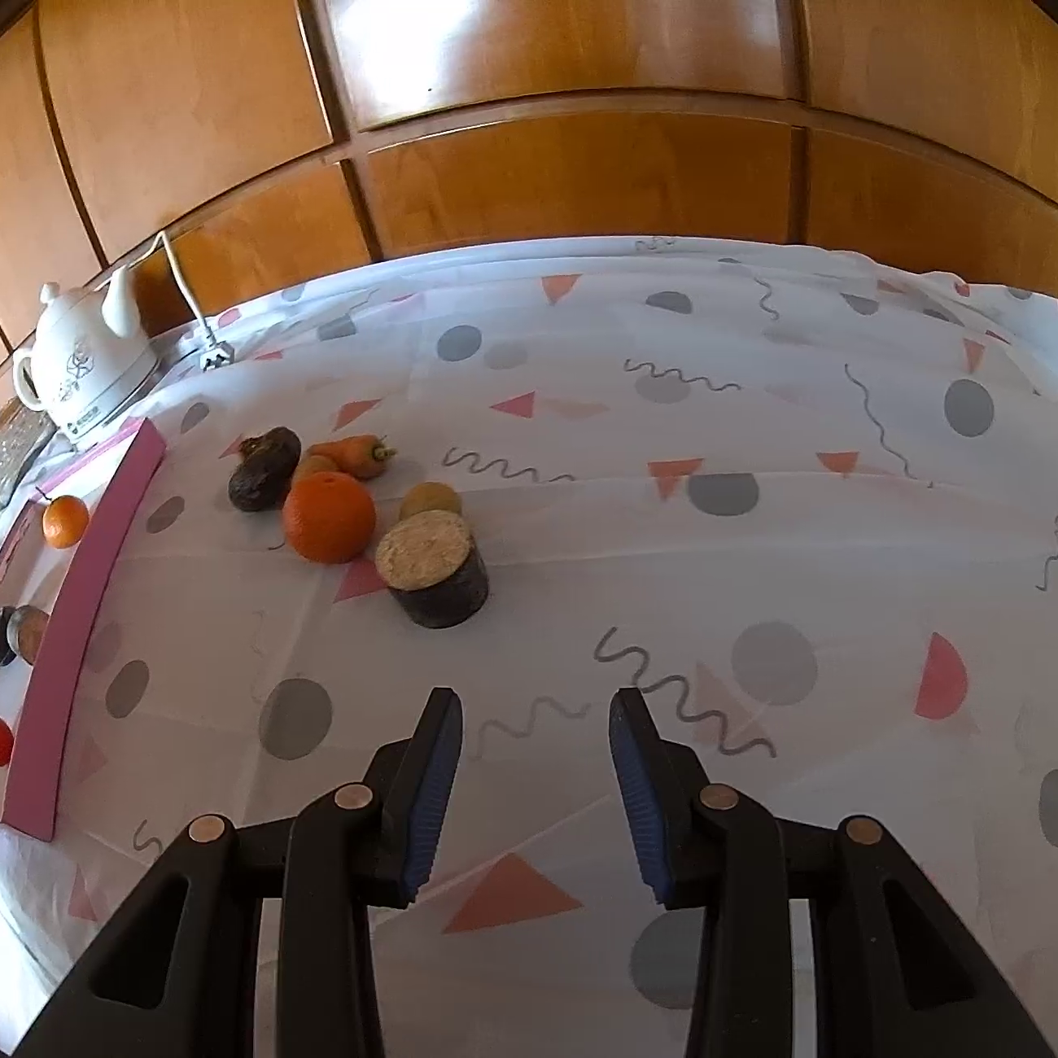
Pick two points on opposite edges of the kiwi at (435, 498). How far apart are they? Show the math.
Actual size ≈ 2.3 cm
Opposite edges: (401, 503), (459, 496)
Apparent size = √((459 - 401)² + (503 - 496)²) = 58 px
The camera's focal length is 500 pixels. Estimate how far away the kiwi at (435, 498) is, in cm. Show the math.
Depth = focal length · actual size / apparent size = 500 · 2.3 / 58 = 19.8 cm
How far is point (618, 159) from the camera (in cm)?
30.2
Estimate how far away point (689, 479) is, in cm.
20.3
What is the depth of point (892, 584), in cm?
15.6
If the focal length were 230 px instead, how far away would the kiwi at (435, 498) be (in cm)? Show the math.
Depth = focal length · actual size / apparent size = 230 · 2.3 / 58 = 9.1 cm
